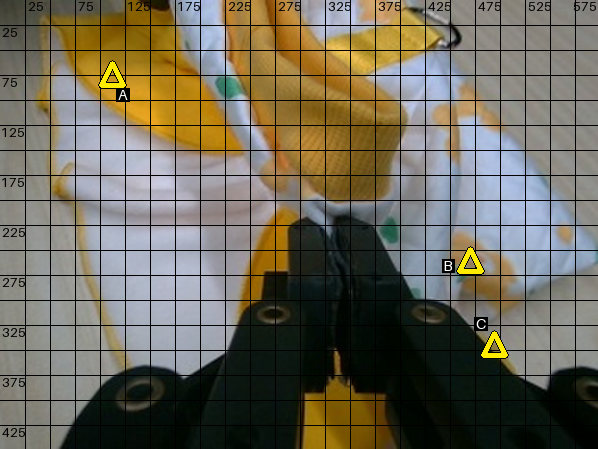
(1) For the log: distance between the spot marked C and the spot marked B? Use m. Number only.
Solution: 0.034
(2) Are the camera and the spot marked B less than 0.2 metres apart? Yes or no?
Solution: Yes.
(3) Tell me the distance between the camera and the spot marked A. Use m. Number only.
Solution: 0.201
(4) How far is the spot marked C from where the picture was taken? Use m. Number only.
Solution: 0.147
